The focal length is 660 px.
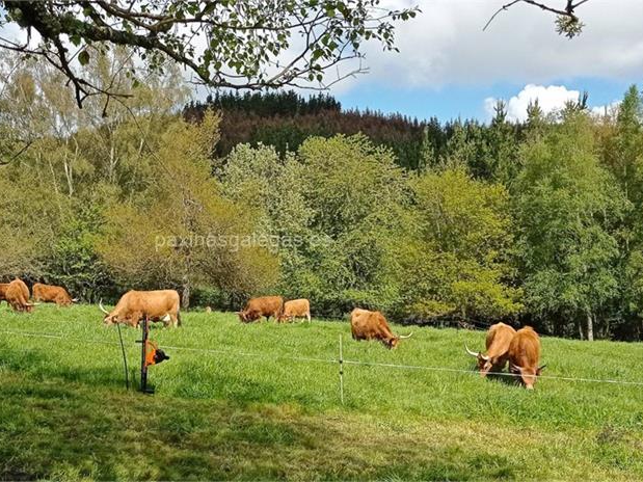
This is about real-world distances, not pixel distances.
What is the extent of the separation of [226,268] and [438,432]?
2492cm

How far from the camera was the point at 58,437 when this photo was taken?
257 inches

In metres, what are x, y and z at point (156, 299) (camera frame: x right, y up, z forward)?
(-4.82, -1.72, 18.86)

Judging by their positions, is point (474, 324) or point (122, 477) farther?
point (474, 324)

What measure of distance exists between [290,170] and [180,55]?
36.3 m

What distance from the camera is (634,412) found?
32.5ft

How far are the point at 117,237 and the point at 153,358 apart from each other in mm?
25045

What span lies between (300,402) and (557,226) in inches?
1206

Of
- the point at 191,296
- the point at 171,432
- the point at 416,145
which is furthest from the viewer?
the point at 416,145

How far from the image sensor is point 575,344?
70.0 feet

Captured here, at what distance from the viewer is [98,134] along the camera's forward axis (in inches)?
1356

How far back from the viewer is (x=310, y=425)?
26.8ft

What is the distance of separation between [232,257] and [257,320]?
823 centimetres

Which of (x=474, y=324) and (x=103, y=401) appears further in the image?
(x=474, y=324)

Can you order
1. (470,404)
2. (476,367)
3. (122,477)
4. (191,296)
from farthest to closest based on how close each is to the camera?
(191,296), (476,367), (470,404), (122,477)

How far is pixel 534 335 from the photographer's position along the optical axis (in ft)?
42.8

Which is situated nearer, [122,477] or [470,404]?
[122,477]

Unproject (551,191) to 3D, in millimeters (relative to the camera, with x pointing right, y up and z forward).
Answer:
(12212, 2655, 37192)

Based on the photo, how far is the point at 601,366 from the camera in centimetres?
1493

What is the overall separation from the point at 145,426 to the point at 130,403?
1.14 meters

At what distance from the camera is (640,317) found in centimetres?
3777

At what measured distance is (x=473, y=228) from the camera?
37.7m

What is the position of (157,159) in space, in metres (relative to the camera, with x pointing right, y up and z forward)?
(-7.73, 3.85, 30.40)
